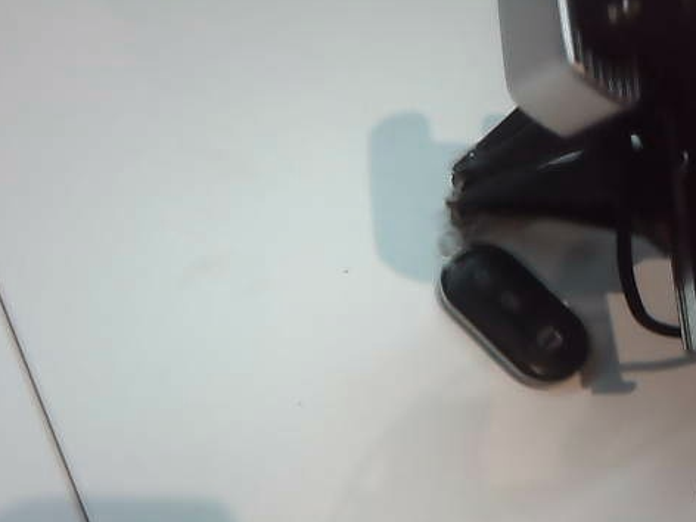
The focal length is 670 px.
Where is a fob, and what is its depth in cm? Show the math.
Location: (491, 294)
Edge pixels: (455, 257), (572, 374)
Span in the image = sqrt((572 - 455)**2 + (374 - 257)**2) = 165 px
Real span ~ 6.7 cm
Distance = focal length * real span / span in the image = 670 * 6.7 / 165 = 27.2 cm
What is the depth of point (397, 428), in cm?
25.6
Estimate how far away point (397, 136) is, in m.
0.304
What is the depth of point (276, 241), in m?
0.277
